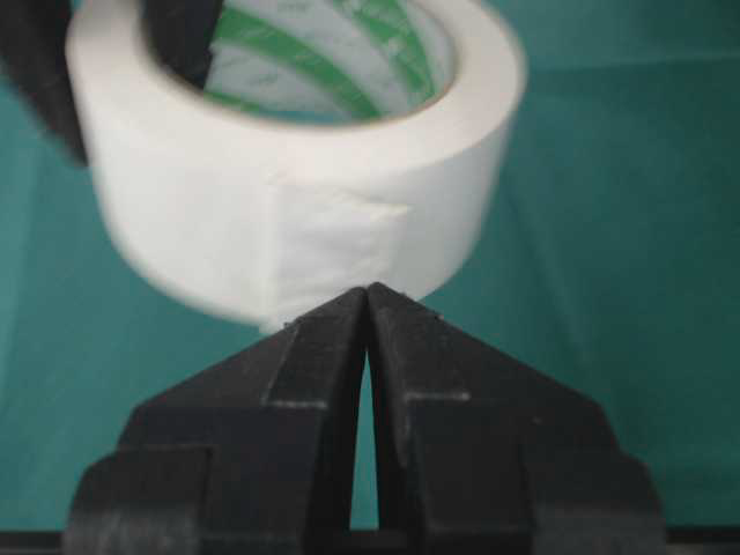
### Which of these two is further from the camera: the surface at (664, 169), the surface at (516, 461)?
surface at (664, 169)

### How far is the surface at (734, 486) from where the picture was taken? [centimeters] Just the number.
30.2

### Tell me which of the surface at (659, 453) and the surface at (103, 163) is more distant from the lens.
surface at (659, 453)

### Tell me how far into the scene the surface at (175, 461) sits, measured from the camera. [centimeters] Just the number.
7.8

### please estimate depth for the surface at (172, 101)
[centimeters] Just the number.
15.0

